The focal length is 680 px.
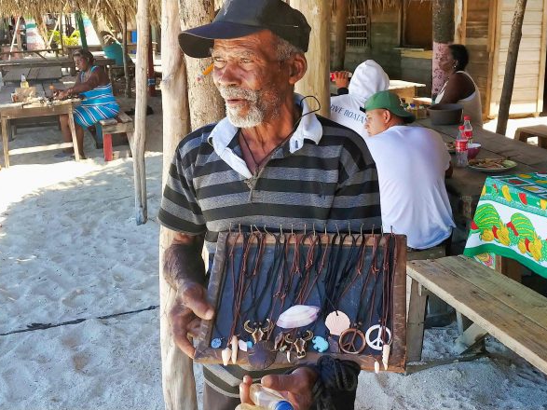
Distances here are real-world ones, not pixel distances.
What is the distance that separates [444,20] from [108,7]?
726cm

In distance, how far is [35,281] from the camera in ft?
17.5

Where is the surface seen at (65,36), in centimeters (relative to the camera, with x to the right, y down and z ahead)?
(-717, -582, 2402)

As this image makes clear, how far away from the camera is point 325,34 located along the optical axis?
3.50 m

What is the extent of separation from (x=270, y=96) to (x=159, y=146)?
7.91 meters

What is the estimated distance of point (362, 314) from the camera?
5.55ft

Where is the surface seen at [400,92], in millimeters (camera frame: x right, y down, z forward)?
(1717, -1523, 9087)

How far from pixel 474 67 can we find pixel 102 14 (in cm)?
711

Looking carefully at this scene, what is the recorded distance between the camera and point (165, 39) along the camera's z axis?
3179mm

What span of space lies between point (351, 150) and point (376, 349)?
0.61 m

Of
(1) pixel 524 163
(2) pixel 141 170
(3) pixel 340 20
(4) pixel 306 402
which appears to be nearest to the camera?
(4) pixel 306 402

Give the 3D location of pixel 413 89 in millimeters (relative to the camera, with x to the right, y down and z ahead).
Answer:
(1929, -1590, 9244)

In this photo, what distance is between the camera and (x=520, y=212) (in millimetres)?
3289

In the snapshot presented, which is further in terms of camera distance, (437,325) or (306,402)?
(437,325)

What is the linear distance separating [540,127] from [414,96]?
2.69 m

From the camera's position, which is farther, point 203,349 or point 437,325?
point 437,325

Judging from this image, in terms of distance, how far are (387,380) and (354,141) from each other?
6.37 feet

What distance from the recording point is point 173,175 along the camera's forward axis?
2072mm

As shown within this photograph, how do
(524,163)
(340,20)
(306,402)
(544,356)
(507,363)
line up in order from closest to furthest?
(306,402), (544,356), (507,363), (524,163), (340,20)

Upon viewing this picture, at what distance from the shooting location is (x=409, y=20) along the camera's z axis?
1271cm

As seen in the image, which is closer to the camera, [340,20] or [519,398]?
[519,398]

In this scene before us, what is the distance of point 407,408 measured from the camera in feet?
10.7

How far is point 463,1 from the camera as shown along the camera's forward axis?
994 centimetres
